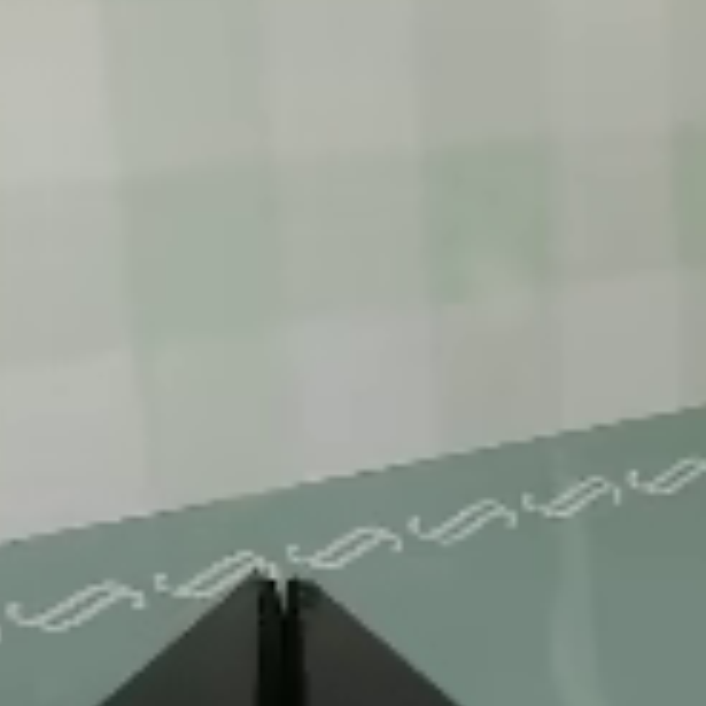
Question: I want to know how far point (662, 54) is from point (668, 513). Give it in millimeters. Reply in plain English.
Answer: From point (662, 54) to point (668, 513) it is 127 mm.

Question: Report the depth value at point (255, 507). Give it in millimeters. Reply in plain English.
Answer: The photo places point (255, 507) at a depth of 334 mm.

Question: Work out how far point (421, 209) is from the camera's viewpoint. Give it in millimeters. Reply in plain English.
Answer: The depth of point (421, 209) is 348 mm.

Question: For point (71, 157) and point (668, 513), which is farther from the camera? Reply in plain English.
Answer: Between point (71, 157) and point (668, 513), the one lying at greater depth is point (668, 513).

